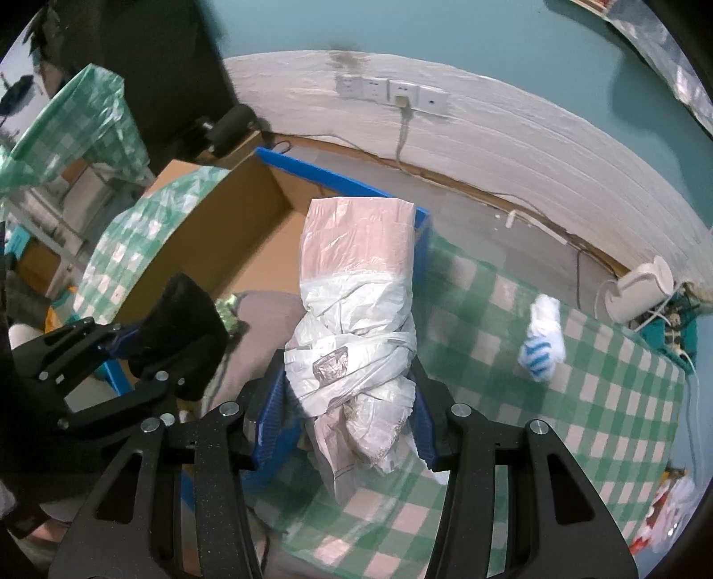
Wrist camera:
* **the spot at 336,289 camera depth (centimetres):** 9.7
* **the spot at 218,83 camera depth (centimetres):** 76.0
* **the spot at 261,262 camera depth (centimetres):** 35.0
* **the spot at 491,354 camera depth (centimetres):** 26.9
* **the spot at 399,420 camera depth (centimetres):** 8.5
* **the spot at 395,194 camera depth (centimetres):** 84.3
